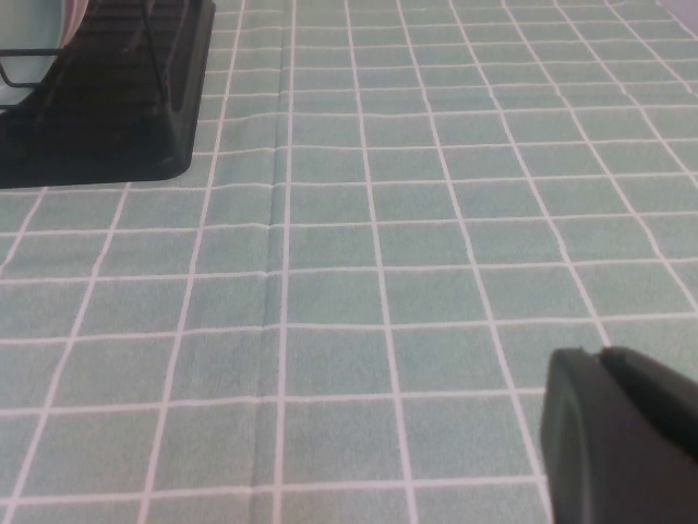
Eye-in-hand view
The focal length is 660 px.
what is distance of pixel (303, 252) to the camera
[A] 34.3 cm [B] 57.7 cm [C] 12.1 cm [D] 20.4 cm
A
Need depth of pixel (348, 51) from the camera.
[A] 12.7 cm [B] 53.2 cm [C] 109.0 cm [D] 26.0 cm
B
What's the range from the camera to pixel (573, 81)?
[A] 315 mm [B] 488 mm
B
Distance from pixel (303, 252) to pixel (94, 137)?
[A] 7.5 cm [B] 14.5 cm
B
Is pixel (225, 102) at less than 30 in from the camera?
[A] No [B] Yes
B
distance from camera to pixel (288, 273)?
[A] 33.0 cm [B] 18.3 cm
A
